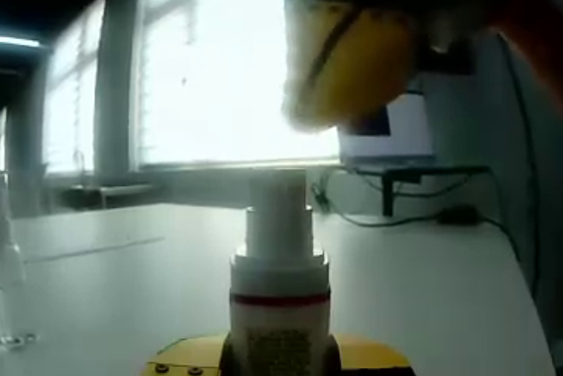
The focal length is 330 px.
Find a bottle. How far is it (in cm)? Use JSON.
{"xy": [281, 300], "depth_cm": 8.4}
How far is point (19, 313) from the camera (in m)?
0.22
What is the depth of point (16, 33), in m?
2.70
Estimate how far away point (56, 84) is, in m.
3.17
